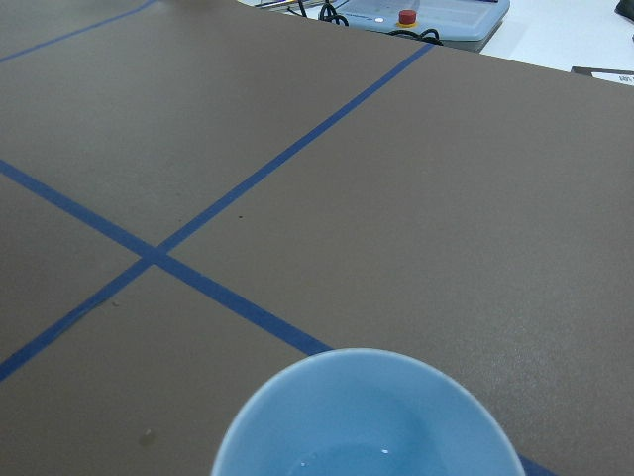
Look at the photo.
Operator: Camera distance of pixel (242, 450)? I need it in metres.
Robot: 0.127 m
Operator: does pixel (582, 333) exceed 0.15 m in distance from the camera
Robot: yes
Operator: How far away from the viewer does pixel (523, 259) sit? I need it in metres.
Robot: 0.271 m
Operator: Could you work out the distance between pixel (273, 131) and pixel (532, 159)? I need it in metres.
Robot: 0.206 m
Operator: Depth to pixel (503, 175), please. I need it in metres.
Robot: 0.331 m
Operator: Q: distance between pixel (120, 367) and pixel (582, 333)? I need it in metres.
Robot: 0.234 m
